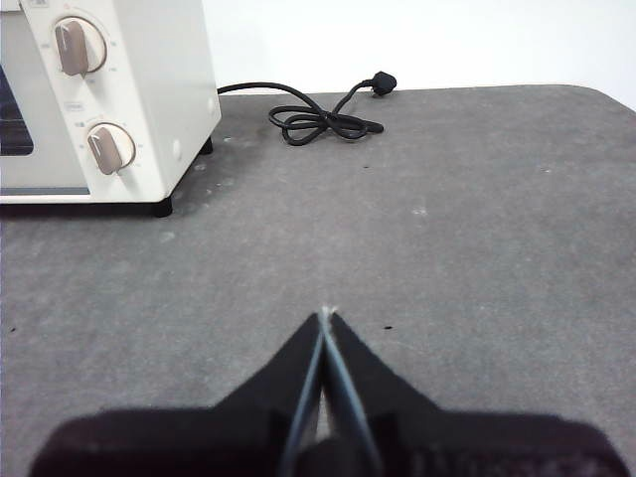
> Can you tell how far the spot at (165, 397) is from the camera?
A. 6.2 centimeters
B. 25.2 centimeters
C. 12.5 centimeters
D. 51.1 centimeters
B
> Estimate the camera's range to the spot at (113, 123).
A. 34.5 centimeters
B. 23.7 centimeters
C. 16.3 centimeters
D. 50.1 centimeters
A
> is the spot at (36, 377) nearer to camera compared to the spot at (239, 439)
A. No
B. Yes
A
> Work out how far the spot at (73, 131) is from the camera's viewpoint.
A. 63.3 centimeters
B. 34.9 centimeters
B
